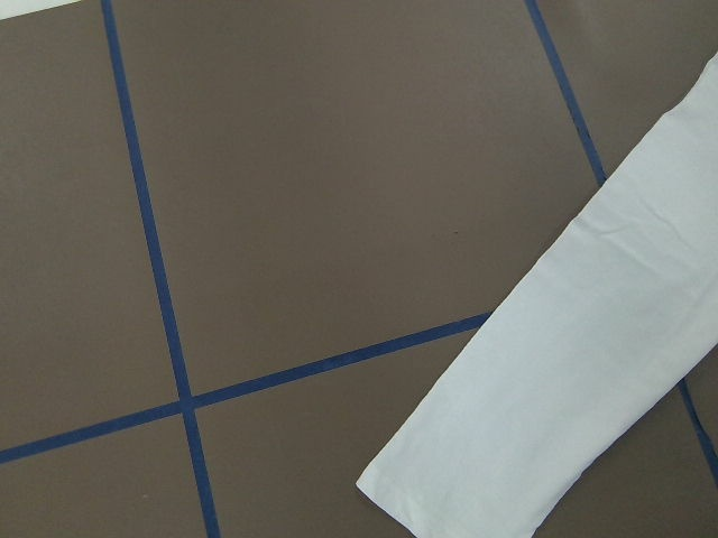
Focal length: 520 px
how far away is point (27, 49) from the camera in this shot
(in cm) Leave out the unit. 49.0
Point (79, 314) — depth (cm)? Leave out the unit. 43.9
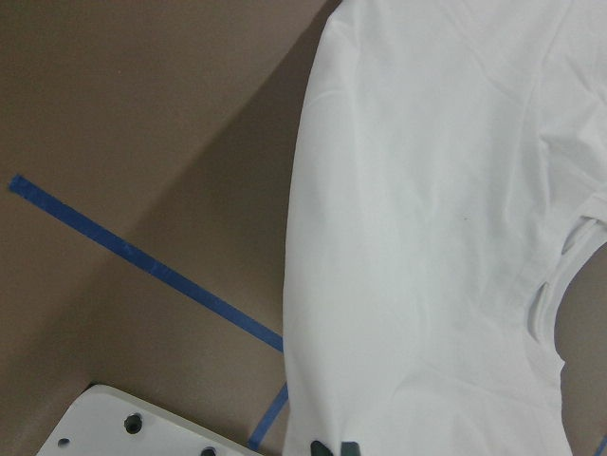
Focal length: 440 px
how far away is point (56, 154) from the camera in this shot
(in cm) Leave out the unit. 26.2
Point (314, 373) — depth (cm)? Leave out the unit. 18.4
